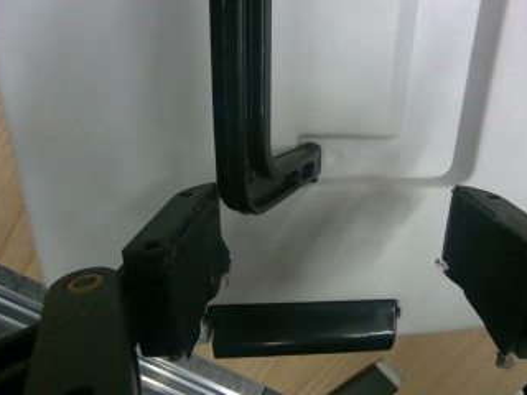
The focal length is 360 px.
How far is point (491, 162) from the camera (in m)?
0.126
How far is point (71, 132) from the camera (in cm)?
11.0
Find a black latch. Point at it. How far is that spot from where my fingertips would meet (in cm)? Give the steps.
Where the fingertips would meet: pixel (333, 218), depth ≈ 11.2 cm
Black latch: pixel (302, 328), depth ≈ 13.4 cm
Forward = object depth - fingertip depth = 13.4 - 11.2 = 2.2 cm
Right of the fingertips ≈ -1.0 cm
Down from the fingertips ≈ 4.3 cm
Straight-line distance = √(forward² + right² + down²) = √(2.2² + (-1.0)² + 4.3²) = 4.9 cm
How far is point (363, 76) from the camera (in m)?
0.114
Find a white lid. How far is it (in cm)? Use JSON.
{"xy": [101, 116], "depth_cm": 10.9}
